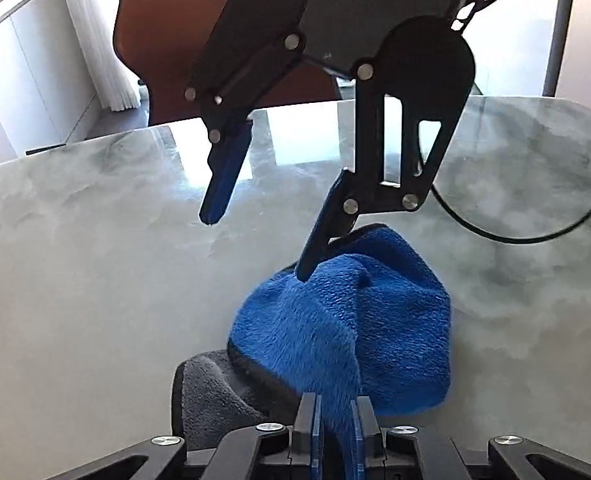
From the viewpoint of this photo, point (47, 57) is 180.1cm away.
Between point (221, 471) and point (218, 253), the one lying at greater depth is point (218, 253).
Between point (458, 465) and point (92, 353), the more distant from the lens is point (92, 353).
The distance from the camera to point (125, 81) comes out to 227.0cm.
Seen from the camera, point (244, 399) lies at a depth of 24.9cm.
